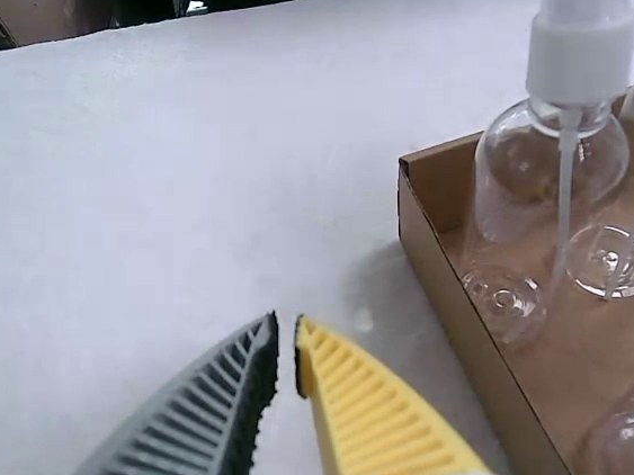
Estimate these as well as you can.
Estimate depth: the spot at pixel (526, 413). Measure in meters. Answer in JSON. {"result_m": 0.145}
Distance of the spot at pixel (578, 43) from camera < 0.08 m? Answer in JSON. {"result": false}
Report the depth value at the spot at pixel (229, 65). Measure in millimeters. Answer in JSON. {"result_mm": 357}
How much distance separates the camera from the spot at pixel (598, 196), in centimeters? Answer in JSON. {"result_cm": 14.5}
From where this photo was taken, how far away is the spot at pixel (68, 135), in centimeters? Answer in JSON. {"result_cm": 32.7}
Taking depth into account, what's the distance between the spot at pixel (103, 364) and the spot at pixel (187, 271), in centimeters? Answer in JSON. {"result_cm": 5.5}
